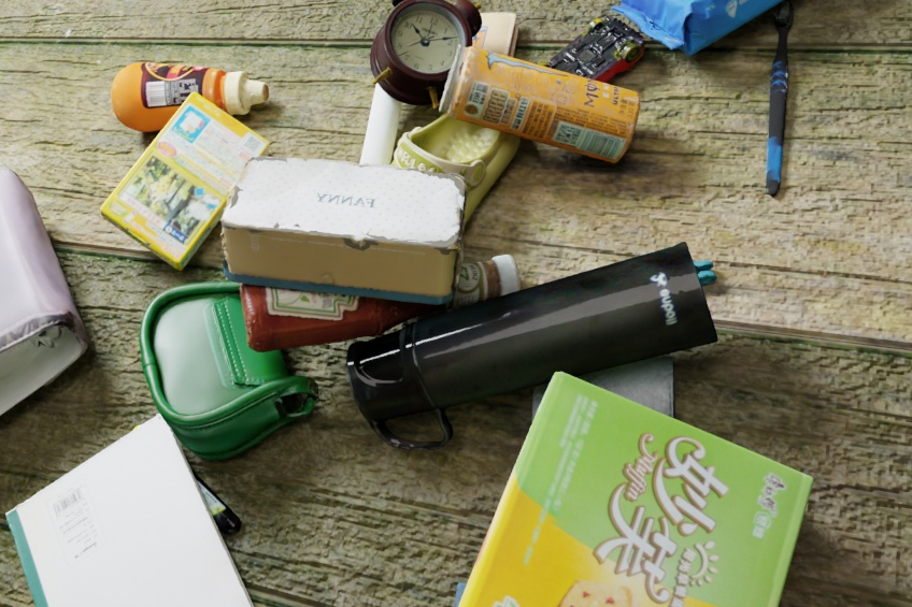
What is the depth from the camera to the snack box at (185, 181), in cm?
87.9
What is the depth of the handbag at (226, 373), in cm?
76.6
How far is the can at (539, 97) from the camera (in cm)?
76.7
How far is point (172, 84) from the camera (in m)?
0.908
